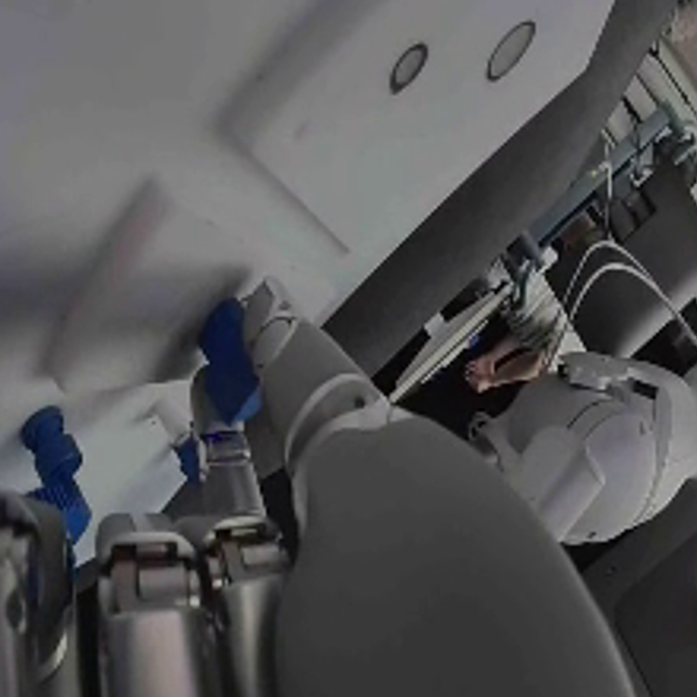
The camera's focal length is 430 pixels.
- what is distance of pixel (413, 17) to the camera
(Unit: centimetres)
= 9.0
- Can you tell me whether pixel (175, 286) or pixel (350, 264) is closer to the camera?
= pixel (175, 286)
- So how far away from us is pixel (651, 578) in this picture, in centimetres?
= 224.9
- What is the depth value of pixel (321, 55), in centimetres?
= 8.6
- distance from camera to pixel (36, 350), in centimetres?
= 8.7
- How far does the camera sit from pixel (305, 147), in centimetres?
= 10.2
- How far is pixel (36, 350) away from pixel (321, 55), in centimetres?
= 8.4
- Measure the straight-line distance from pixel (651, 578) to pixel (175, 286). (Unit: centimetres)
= 319.5
